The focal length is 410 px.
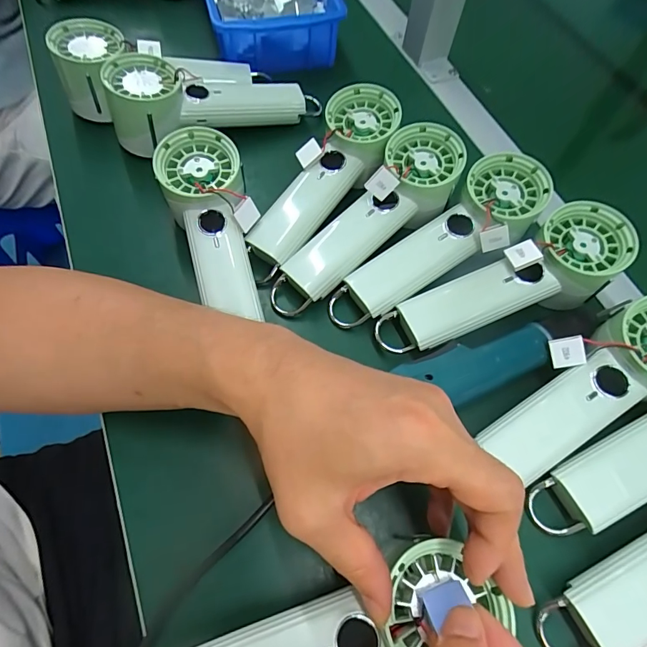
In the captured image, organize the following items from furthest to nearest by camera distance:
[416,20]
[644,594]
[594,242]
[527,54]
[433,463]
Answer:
[527,54]
[416,20]
[594,242]
[644,594]
[433,463]

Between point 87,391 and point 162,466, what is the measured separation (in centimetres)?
7.3

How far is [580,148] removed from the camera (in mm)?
761

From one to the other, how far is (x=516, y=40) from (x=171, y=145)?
50.4 cm

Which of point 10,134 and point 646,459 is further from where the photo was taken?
point 10,134

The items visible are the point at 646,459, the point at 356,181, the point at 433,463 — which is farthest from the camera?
the point at 356,181

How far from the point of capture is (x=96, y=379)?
229 mm

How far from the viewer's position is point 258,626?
210 mm

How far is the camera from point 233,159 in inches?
12.39

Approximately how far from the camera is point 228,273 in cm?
31.7

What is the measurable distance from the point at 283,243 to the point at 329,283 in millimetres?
48

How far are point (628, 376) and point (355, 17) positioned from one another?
478 mm

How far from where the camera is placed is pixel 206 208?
30.6 cm

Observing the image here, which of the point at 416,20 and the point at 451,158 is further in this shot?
the point at 416,20

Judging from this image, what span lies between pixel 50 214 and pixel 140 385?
630 millimetres

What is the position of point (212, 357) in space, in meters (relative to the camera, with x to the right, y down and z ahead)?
(-0.056, 0.017, 0.206)

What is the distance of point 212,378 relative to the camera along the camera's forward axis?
207 mm

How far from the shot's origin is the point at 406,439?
0.163m

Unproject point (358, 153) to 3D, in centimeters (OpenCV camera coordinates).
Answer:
(2.9, -14.2, 34.2)

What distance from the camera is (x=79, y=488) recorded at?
1.298 feet

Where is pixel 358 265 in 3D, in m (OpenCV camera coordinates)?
(0.027, -0.045, 0.320)

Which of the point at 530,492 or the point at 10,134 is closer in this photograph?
the point at 530,492

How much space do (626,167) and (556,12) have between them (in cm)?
78.4
